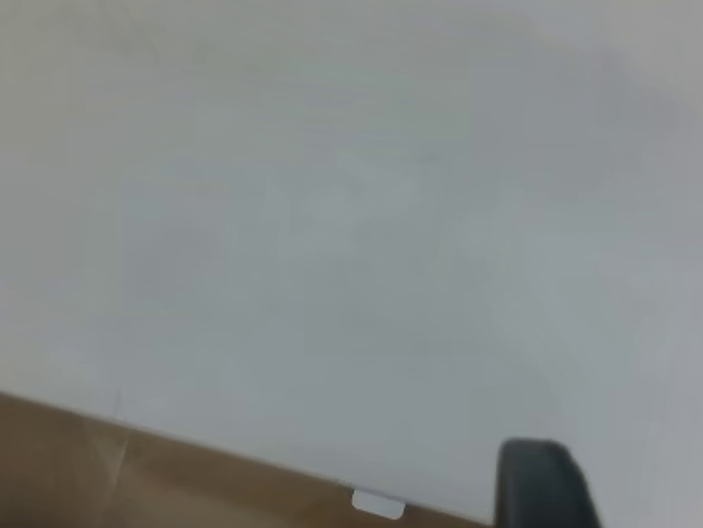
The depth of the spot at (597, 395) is 40.7 centimetres.
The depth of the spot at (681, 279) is 42.0 centimetres.
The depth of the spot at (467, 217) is 41.6 centimetres.
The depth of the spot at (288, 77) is 42.0 centimetres.
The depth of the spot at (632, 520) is 39.8 centimetres.
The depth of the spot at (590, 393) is 40.6 centimetres.
